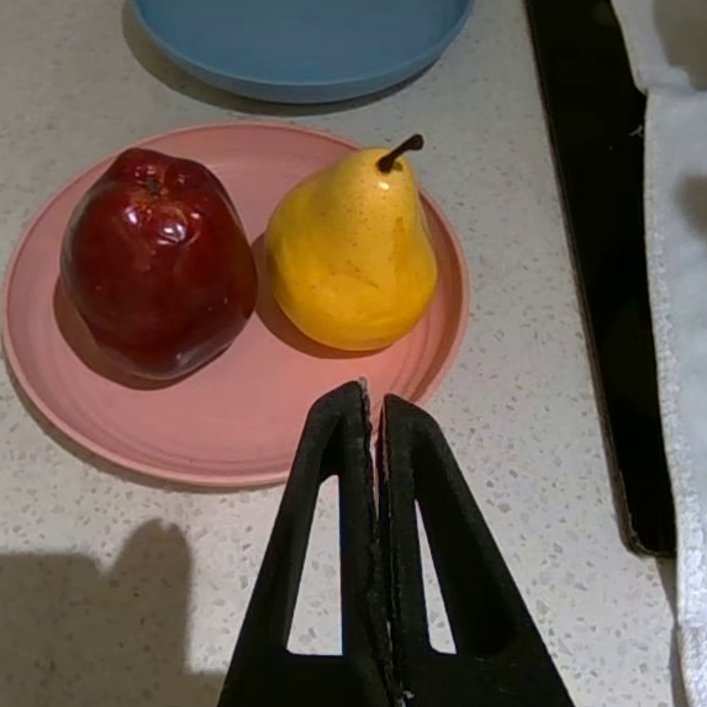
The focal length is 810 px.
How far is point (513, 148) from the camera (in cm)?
41.7
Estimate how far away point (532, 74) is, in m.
0.449
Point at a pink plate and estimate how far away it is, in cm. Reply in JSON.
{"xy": [204, 431], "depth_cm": 31.7}
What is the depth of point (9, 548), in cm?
29.7
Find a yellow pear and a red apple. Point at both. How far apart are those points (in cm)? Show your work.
Yellow pear: pixel (352, 262), depth ~ 29.1 cm
Red apple: pixel (154, 258), depth ~ 27.0 cm
Difference across the image ~ 6.8 cm
Depth difference = 29.1 - 27.0 = 2.1 cm
Total distance = sqrt(difference across the image**2 + depth difference**2) = sqrt(6.8**2 + 2.1**2) = 7.1 cm
